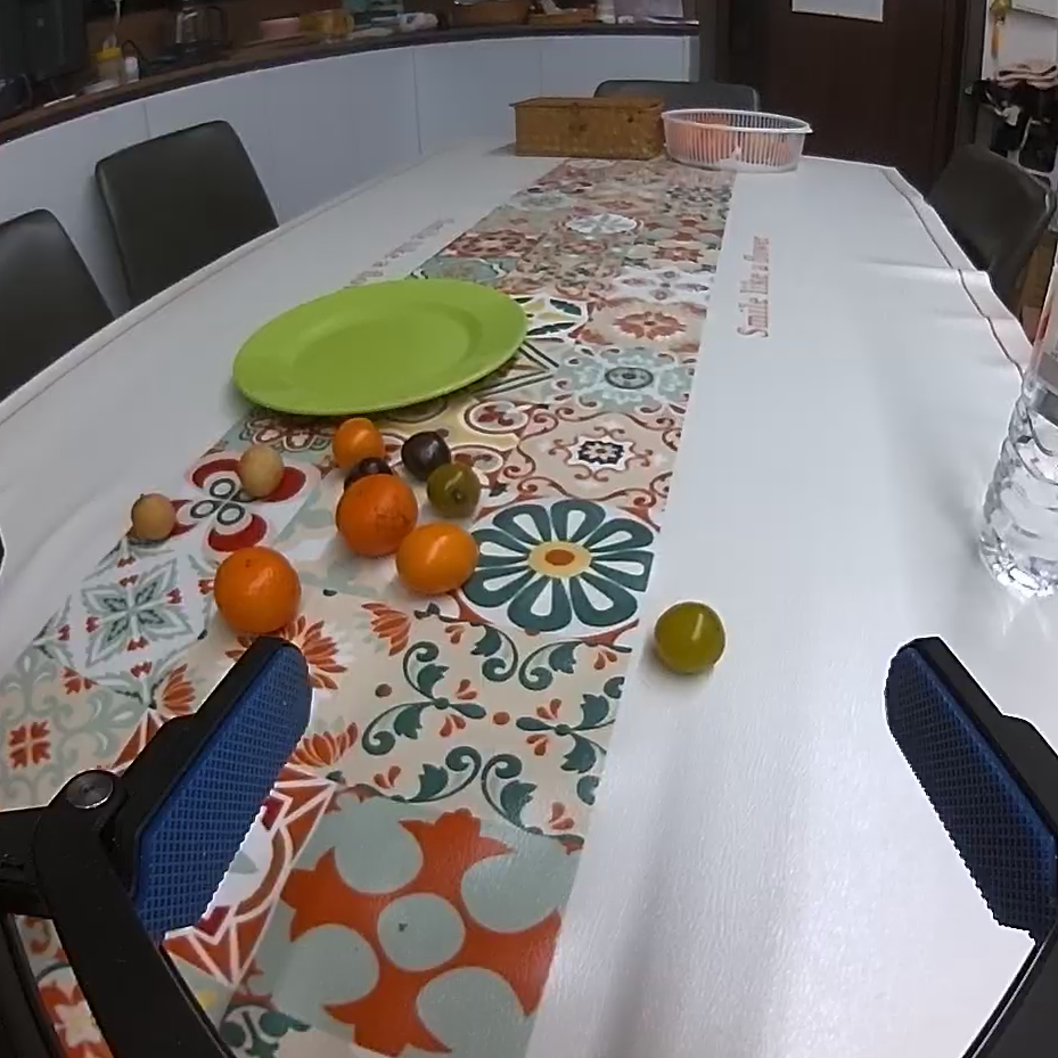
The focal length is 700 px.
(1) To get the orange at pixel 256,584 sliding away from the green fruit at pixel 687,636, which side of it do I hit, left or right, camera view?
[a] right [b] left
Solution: [a] right
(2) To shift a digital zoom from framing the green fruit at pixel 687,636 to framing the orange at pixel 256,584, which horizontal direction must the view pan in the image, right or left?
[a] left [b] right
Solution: [a] left
